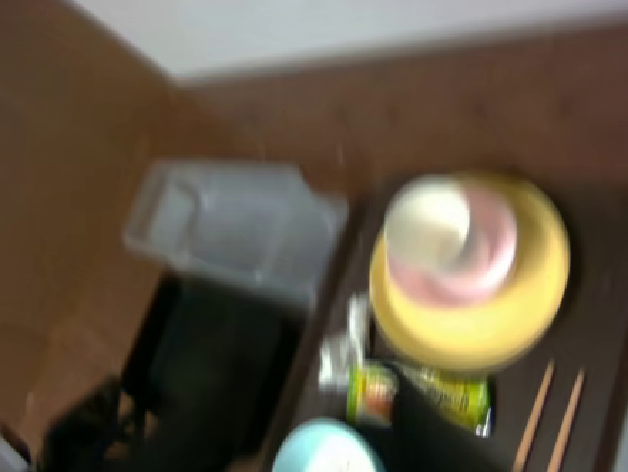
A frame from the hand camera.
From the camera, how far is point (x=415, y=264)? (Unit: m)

0.382 m

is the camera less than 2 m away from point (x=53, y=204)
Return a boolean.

true

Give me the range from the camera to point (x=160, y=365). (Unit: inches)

26.7 in

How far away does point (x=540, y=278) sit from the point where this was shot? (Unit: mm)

403 mm

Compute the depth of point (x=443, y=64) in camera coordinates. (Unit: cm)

56.4 cm

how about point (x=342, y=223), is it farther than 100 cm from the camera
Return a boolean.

false

